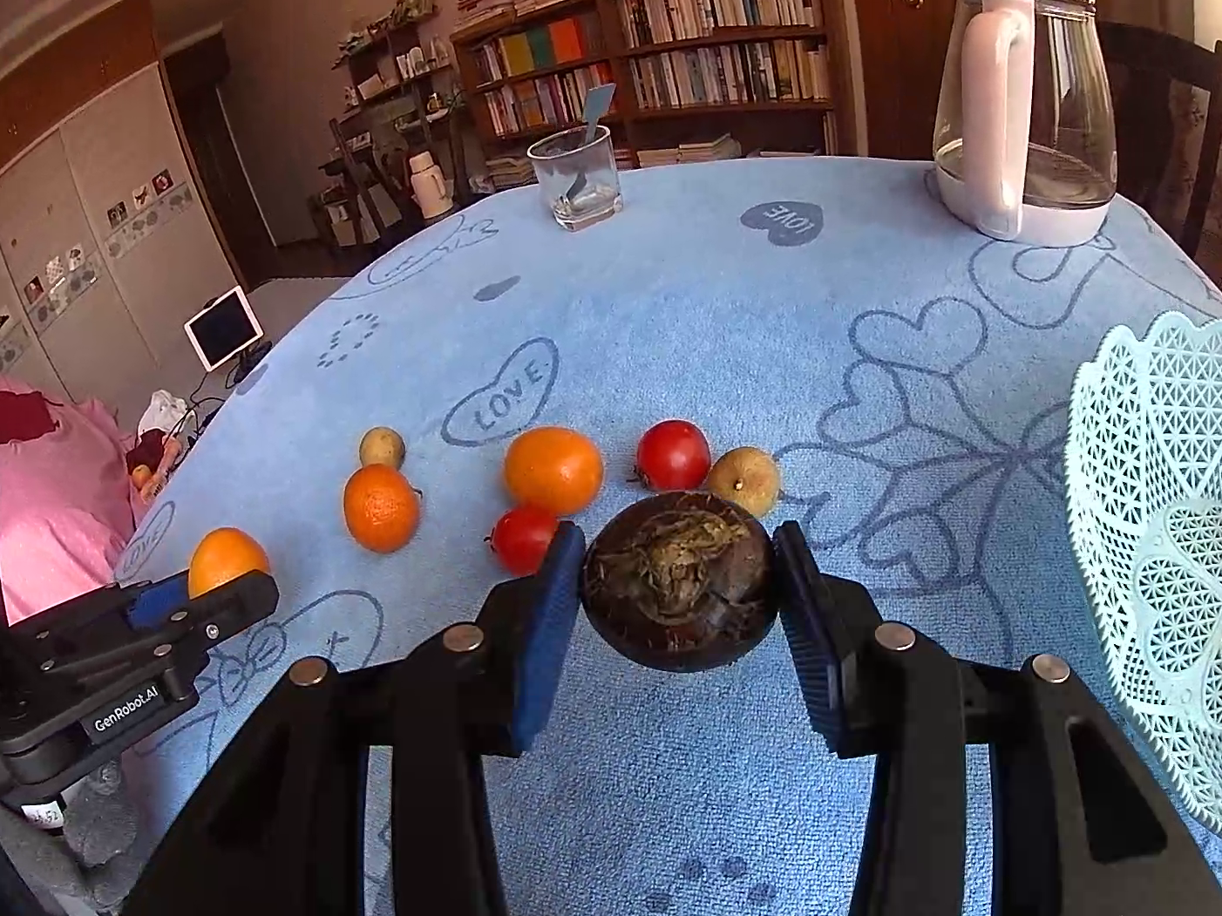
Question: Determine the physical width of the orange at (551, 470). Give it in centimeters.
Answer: The span of the orange at (551, 470) from edge to edge is 4 cm.

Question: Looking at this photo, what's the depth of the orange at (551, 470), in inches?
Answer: The distance between the lens and the orange at (551, 470) is 8 in.

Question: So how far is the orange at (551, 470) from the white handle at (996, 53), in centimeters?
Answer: The orange at (551, 470) and the white handle at (996, 53) sit about 31 cm from each other.

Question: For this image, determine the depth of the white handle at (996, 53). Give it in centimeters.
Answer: The white handle at (996, 53) lies at roughly 21 cm from the camera.

